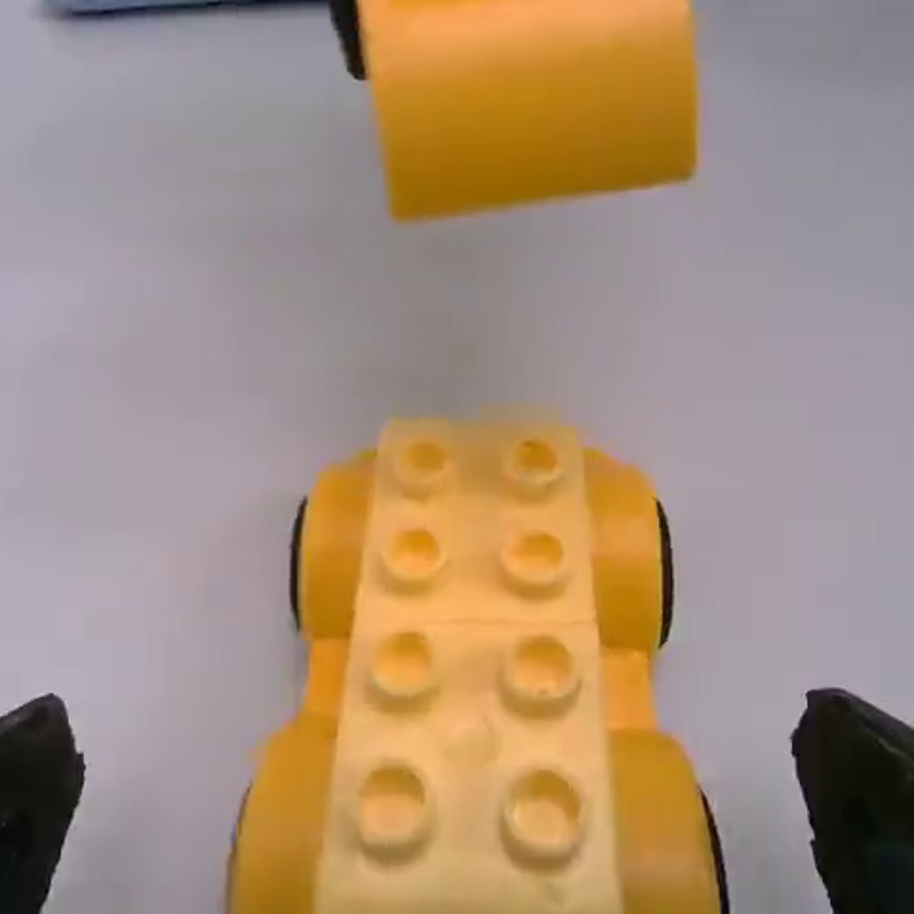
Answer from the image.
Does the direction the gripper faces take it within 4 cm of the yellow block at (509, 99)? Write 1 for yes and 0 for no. 0
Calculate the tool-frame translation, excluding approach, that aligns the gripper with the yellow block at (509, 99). 0.7 cm to the right, then 7.3 cm up
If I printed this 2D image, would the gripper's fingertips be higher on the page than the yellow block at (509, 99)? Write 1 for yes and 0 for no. 0
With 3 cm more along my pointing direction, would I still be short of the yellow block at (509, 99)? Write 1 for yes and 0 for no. 0
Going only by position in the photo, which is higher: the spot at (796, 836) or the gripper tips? the gripper tips
